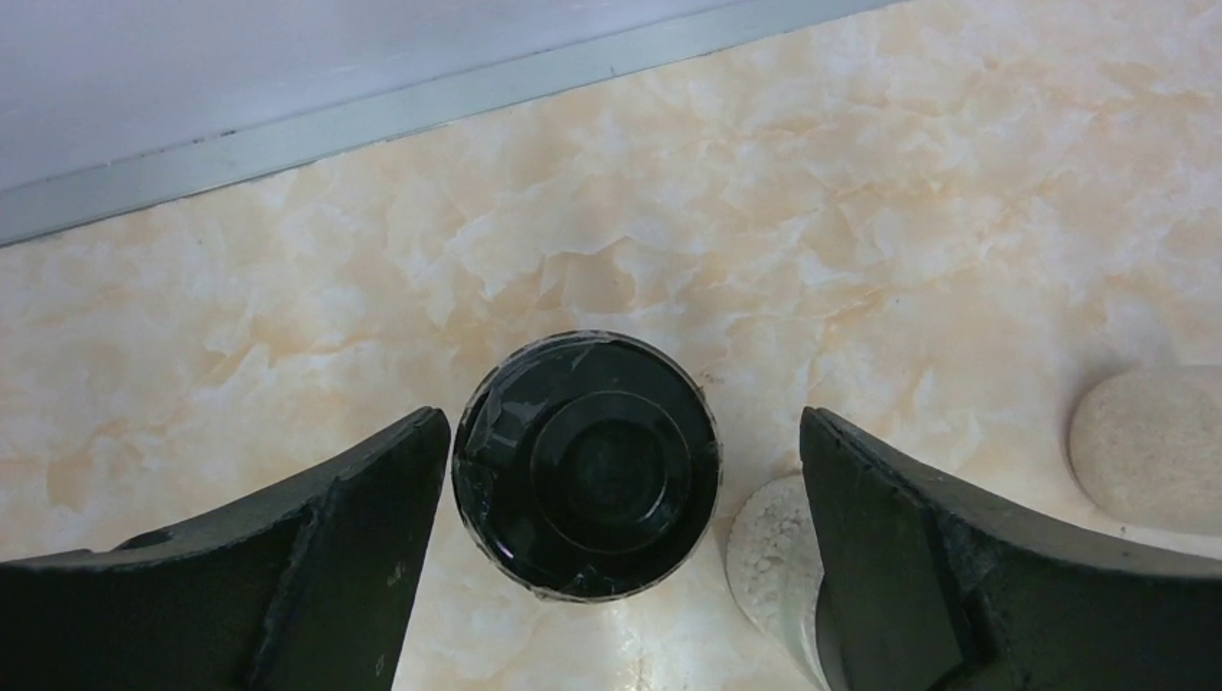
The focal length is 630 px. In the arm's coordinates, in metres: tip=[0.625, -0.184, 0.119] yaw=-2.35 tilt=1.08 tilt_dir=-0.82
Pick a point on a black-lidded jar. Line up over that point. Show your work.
Black-lidded jar: at (587, 449)
Where the gripper would land: (621, 426)
Offset right in the picture ~ -0.009 m
Offset up in the picture ~ -0.007 m
Picture right, in the arm's axes = (cos(yaw), sin(yaw)) = (cos(-2.35), sin(-2.35)) = (-0.703, -0.711)
Picture up, in the arm's axes = (-sin(yaw), cos(yaw)) = (0.711, -0.703)
Move = offset right * picture right + offset up * picture up = -0.009 * (-0.703, -0.711) + (-0.007) * (0.711, -0.703) = (0.001, 0.011) m
Target = tip + move = (0.625, -0.184) + (0.001, 0.011) = (0.626, -0.173) m
Distance to move = sqrt(0.001**2 + 0.011**2) = 0.011 m
Already lined up (within 0.02 m)? 0.011 < 0.02, so yes
